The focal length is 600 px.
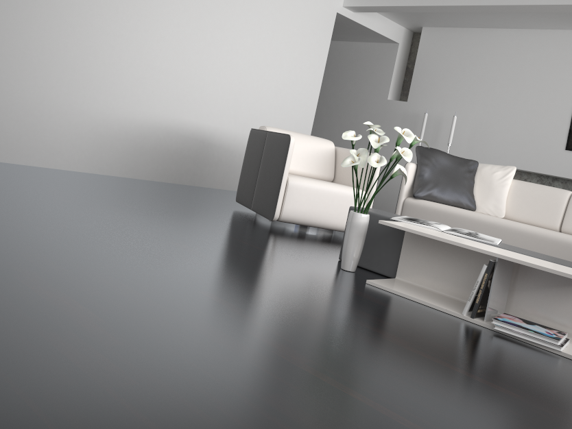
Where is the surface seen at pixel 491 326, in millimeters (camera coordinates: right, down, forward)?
(863, 464, 2638)

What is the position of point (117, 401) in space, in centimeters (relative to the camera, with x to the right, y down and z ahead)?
(-34, 37, 128)

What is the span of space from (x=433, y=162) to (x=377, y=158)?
220 cm

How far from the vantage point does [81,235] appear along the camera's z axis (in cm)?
271

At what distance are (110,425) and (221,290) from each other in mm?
1134

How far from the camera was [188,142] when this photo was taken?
19.1ft

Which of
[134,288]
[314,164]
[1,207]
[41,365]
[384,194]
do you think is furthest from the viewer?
[384,194]

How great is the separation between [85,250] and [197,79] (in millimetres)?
3557

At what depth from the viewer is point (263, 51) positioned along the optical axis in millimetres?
6223

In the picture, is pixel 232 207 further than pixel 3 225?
Yes

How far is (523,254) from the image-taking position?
2.87 metres

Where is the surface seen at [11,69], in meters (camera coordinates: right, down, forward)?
(-2.08, -1.09, 4.45)

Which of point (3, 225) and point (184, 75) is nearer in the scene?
point (3, 225)

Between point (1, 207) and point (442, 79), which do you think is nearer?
point (1, 207)

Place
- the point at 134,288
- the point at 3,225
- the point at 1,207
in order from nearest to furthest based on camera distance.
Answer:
the point at 134,288 → the point at 3,225 → the point at 1,207

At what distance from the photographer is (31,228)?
2.62 meters

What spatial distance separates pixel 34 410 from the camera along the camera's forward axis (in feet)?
3.86

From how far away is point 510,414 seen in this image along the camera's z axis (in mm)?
1705

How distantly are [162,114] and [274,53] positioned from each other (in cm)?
155

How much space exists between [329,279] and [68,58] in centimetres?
309

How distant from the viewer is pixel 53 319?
64.9 inches

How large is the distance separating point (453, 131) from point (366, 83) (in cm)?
173

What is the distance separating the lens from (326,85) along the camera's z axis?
8760 millimetres
